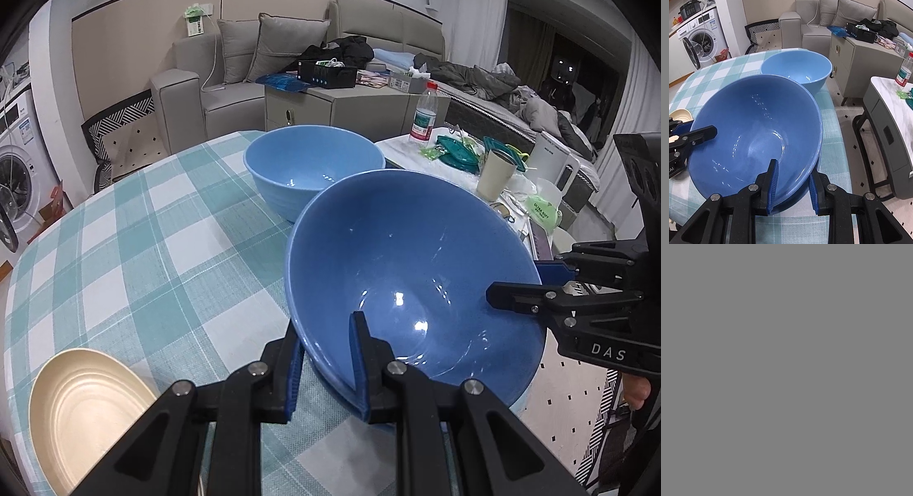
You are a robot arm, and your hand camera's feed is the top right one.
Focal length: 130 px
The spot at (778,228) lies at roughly 15.9 cm from the camera.
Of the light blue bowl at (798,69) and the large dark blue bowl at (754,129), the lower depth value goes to the large dark blue bowl.
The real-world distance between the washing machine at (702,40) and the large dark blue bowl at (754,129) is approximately 158.7 cm.
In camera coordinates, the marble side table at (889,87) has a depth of 48.4 cm.
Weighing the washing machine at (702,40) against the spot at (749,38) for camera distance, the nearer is the washing machine at (702,40).
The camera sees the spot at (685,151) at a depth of 10.1 cm.
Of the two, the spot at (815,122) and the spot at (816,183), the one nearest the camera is the spot at (816,183).
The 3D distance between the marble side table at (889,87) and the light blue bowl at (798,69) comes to 49.0 cm.
